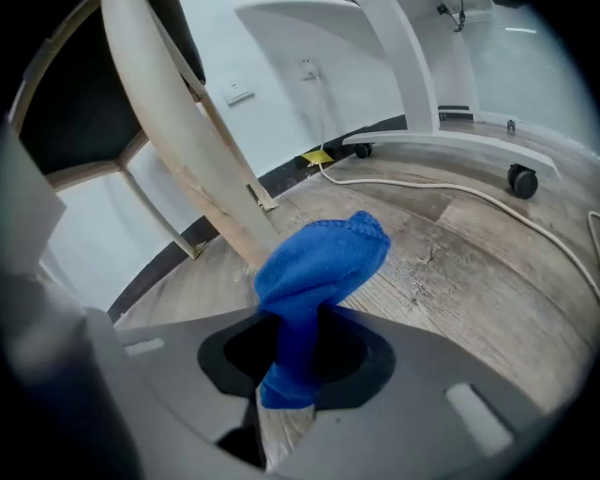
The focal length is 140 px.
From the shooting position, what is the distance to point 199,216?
424mm

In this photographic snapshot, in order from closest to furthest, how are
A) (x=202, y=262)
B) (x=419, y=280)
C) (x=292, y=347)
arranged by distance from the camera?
(x=292, y=347) → (x=419, y=280) → (x=202, y=262)

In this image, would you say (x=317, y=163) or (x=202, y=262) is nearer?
(x=202, y=262)

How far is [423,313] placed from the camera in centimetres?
9.6

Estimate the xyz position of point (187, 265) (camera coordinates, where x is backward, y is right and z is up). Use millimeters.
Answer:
(-402, -377, -99)

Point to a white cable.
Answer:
(451, 187)

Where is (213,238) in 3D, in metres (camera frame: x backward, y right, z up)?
(-0.469, -0.314, -0.007)

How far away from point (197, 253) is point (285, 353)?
0.479 meters

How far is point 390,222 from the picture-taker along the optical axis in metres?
0.189

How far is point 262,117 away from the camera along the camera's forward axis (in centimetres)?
35.9

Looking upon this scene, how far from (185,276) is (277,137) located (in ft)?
1.728

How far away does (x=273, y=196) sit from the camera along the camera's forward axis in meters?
0.484

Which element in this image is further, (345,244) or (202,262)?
(202,262)

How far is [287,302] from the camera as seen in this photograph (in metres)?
0.083

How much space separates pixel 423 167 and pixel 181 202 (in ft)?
2.289

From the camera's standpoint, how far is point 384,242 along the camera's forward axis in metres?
0.086

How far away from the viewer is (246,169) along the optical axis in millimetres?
349

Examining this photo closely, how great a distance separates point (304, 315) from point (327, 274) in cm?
3.0
